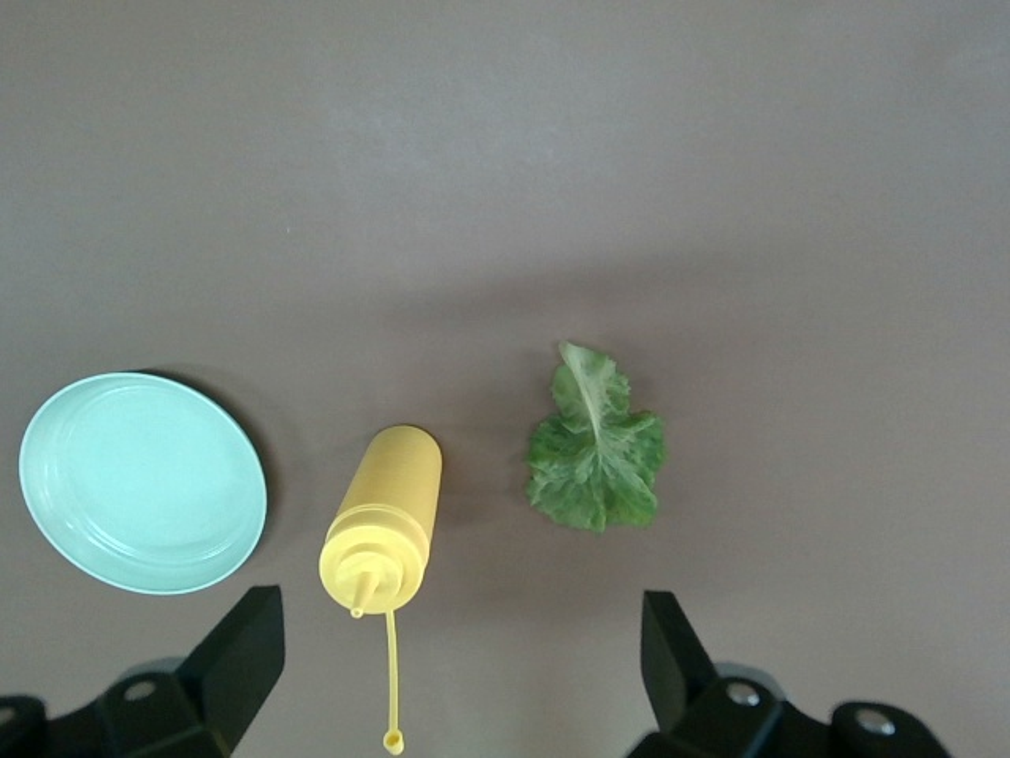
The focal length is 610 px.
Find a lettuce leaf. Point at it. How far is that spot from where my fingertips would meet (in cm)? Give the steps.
Where the fingertips would meet: at (468, 604), depth ≈ 16.4 cm
Lettuce leaf: at (595, 450), depth ≈ 49.6 cm
Ahead = object depth - fingertip depth = 49.6 - 16.4 = 33.2 cm
Right of the fingertips ≈ 8.1 cm
Down from the fingertips ≈ -0.4 cm
Total distance = sqrt(ahead^2 + right^2 + down^2) = sqrt(33.2^2 + 8.1^2 + (-0.4)^2) = 34.2 cm
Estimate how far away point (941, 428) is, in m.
0.511
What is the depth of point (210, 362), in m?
0.490
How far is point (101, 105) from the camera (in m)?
0.435
